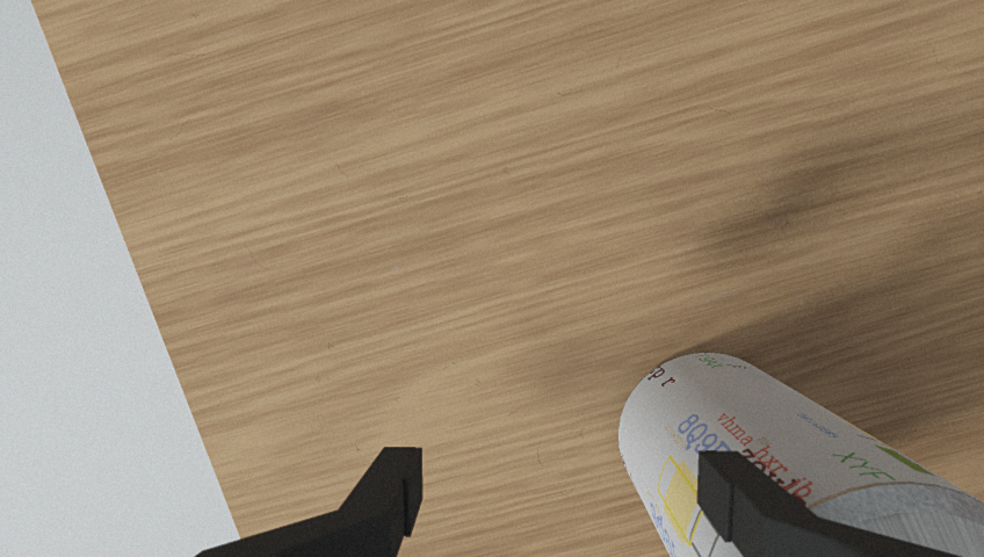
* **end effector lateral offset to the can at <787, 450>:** right 0.061 m
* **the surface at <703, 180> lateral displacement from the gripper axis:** right 0.070 m
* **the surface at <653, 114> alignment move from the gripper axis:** right 0.047 m and up 0.112 m
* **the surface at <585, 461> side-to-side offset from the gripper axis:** right 0.023 m
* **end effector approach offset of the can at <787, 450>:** 0.005 m
